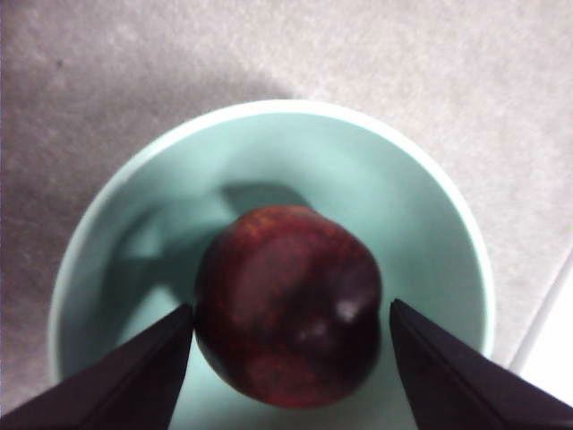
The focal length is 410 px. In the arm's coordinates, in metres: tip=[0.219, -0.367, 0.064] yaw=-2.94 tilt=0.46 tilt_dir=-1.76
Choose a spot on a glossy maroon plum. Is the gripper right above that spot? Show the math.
Glossy maroon plum: pixel (288, 305)
Where the gripper would land: (296, 313)
Offset right in the image ≈ -0.007 m
Offset up in the image ≈ 0.007 m
Image right, in the arm's axes = (cos(yaw), sin(yaw)) = (cos(-2.94), sin(-2.94)) = (-0.980, -0.200)
Image up, in the arm's axes = (-sin(yaw), cos(yaw)) = (0.200, -0.980)
Move = offset right * image right + offset up * image up = -0.007 * (-0.980, -0.200) + 0.007 * (0.200, -0.980) = (0.008, -0.005) m
New position = tip + move = (0.219, -0.367) + (0.008, -0.005) = (0.227, -0.372) m
Distance to move = sqrt(0.008^2 + (-0.005)^2) = 0.009 m
Lined up (within 0.02 m)? 0.009 < 0.02, so yes
